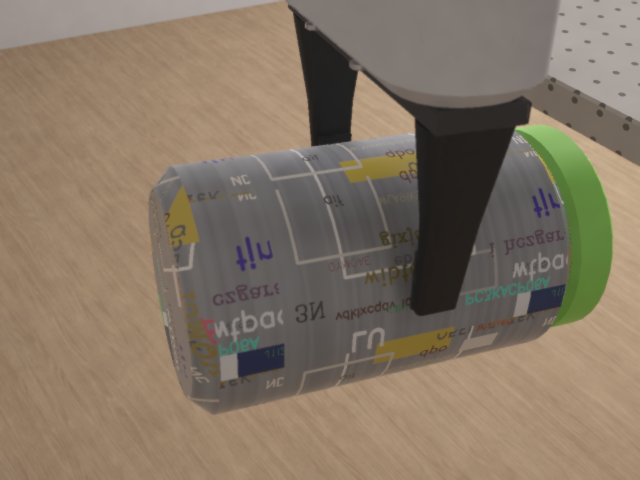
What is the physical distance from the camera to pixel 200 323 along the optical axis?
20.5 centimetres

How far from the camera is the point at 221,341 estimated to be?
20.5 centimetres

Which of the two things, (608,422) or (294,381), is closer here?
(294,381)

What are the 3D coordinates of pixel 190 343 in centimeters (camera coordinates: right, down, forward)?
(-3.3, 2.7, 20.9)

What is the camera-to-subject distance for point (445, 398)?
4.899ft

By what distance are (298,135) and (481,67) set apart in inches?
79.16

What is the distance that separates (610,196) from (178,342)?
1.881 meters

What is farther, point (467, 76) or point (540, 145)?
point (540, 145)

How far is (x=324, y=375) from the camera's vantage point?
0.225m

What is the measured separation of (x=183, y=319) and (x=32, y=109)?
87.60 inches

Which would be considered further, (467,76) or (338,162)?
(338,162)

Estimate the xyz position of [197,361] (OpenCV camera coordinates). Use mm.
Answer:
(-32, 32, 210)

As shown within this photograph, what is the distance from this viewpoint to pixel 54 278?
68.54 inches

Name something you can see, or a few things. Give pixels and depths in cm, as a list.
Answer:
- jar (339, 264): 21.3 cm

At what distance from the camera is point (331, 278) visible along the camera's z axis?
21.2 cm

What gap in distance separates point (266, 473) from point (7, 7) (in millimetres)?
1779

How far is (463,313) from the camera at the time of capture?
0.750 feet

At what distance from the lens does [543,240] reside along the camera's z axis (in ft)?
0.759
